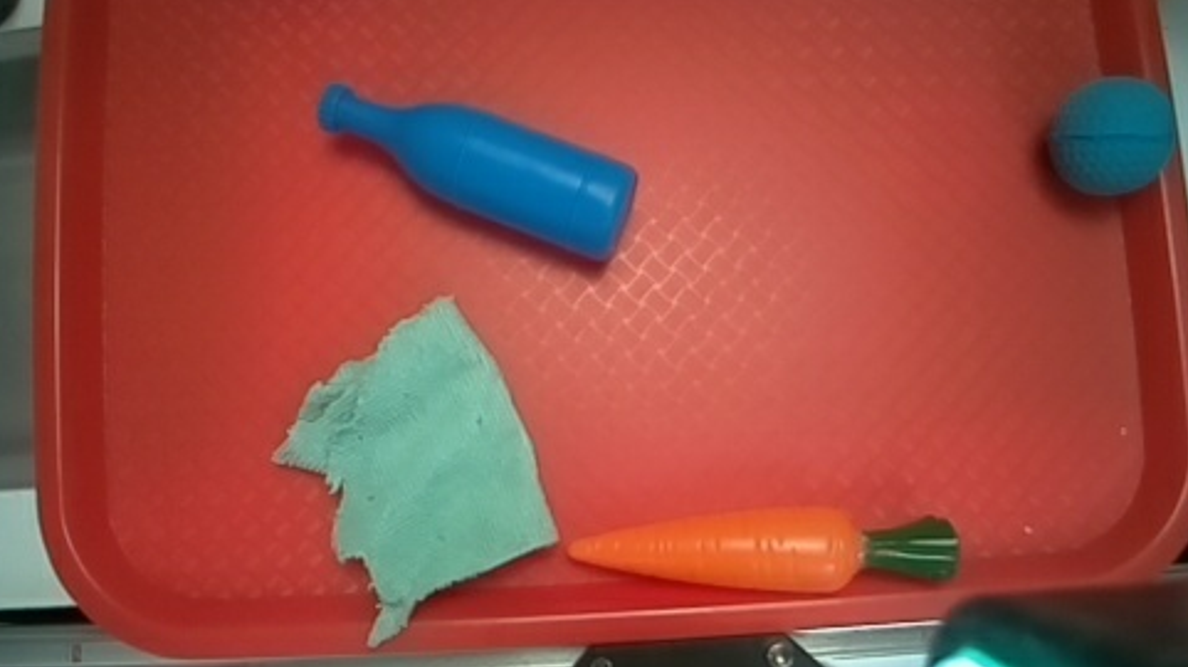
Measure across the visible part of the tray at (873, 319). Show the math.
Physical span ≈ 41.7 cm
Edges: (39, 249), (1187, 218)
Span in the image = √((1187 - 39)² + (249 - 218)²) = 1148 px
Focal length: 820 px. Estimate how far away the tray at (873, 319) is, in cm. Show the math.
Depth = focal length × physical span / span in the image = 820 × 41.7 / 1148 = 29.8 cm
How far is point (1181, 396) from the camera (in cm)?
28.4
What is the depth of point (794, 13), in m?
0.31
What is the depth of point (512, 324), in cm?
29.6
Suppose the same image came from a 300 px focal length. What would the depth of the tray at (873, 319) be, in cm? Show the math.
Depth = focal length × physical span / span in the image = 300 × 41.7 / 1148 = 10.9 cm
